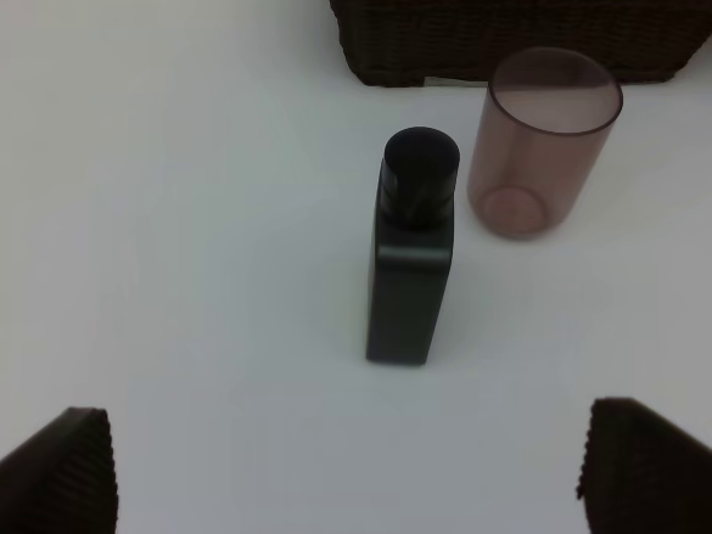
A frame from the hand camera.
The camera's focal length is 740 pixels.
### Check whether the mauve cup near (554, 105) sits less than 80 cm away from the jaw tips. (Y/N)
Y

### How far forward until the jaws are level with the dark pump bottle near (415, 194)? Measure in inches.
7.1 in or so.

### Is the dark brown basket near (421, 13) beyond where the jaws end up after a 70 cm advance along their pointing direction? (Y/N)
N

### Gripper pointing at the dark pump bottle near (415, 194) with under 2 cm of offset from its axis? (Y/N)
N

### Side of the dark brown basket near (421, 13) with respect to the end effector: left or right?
Right for the dark brown basket near (421, 13).

